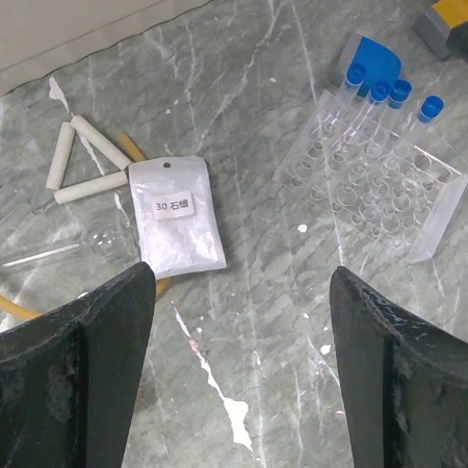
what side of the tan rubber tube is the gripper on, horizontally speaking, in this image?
Right

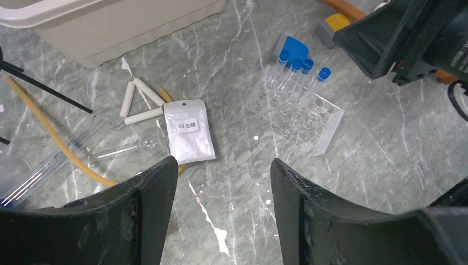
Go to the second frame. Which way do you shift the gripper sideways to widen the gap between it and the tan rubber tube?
Right

